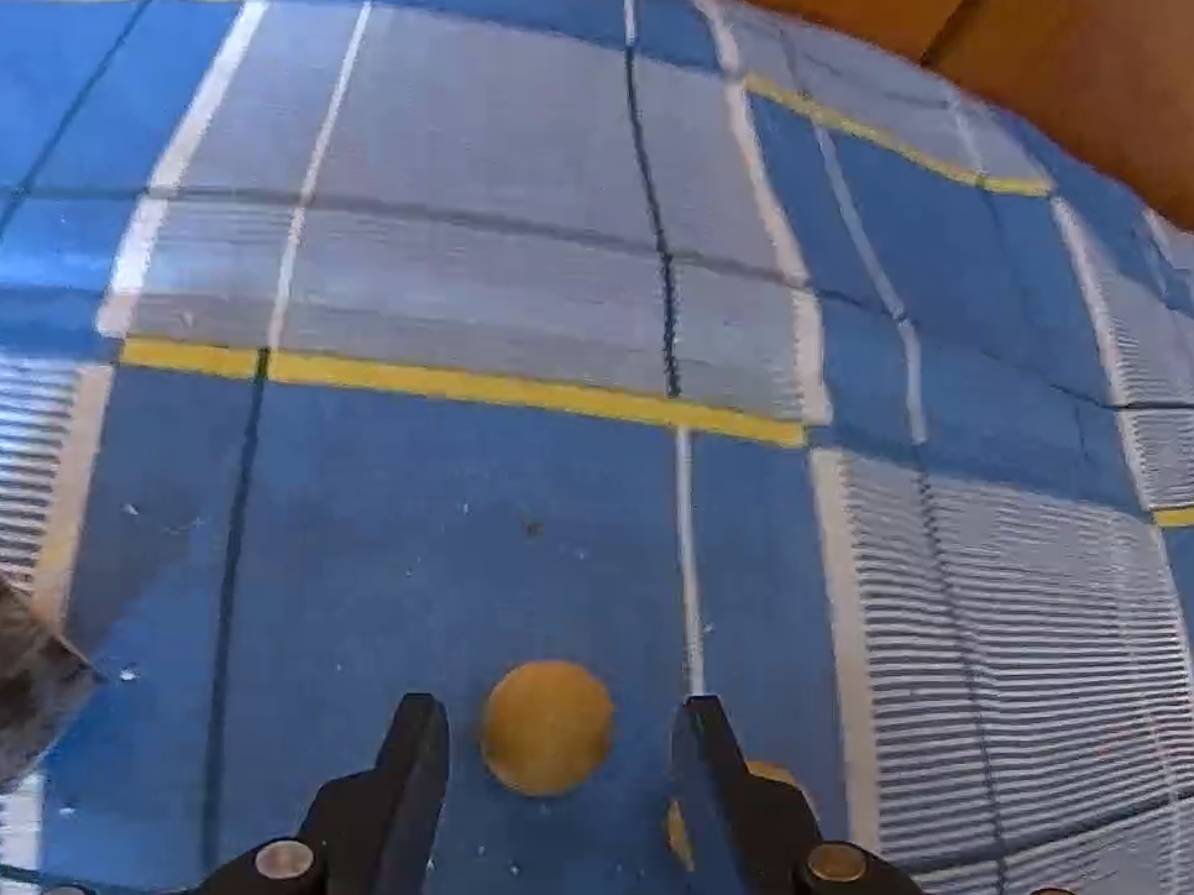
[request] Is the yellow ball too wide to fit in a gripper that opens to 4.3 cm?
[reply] Nope
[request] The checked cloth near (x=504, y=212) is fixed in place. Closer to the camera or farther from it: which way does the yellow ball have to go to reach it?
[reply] Farther
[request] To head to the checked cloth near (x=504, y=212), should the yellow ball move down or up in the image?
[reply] Up
